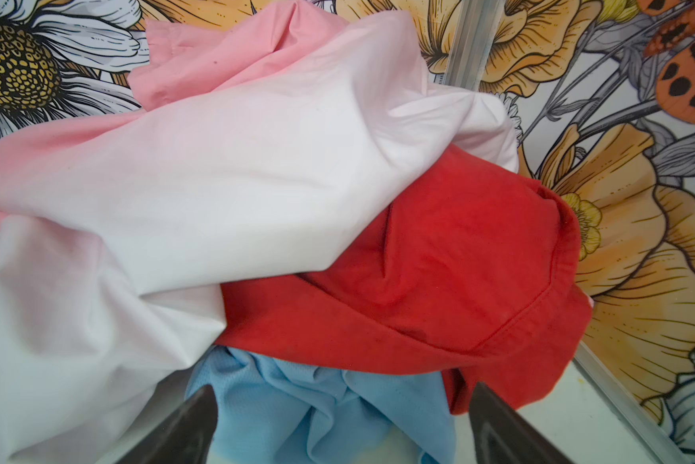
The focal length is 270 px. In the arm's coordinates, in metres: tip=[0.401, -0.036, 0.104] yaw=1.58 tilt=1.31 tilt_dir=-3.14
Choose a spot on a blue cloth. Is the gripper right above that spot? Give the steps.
Blue cloth: at (301, 417)
Spot straight below the gripper: (337, 453)
Error right in the picture ≈ -0.019 m
Error up in the picture ≈ 0.010 m
Picture right, in the arm's axes = (cos(yaw), sin(yaw)) = (cos(1.58), sin(1.58)) = (-0.009, 1.000)
Picture up, in the arm's axes = (-sin(yaw), cos(yaw)) = (-1.000, -0.009)
Move = error right * picture right + error up * picture up = -0.019 * (-0.009, 1.000) + 0.010 * (-1.000, -0.009) = (-0.010, -0.019) m
New position = tip + move = (0.401, -0.036) + (-0.010, -0.019) = (0.391, -0.055) m
Distance to move = sqrt((-0.010)^2 + (-0.019)^2) = 0.021 m
Lined up (within 0.02 m)? 0.021 >= 0.02, so no
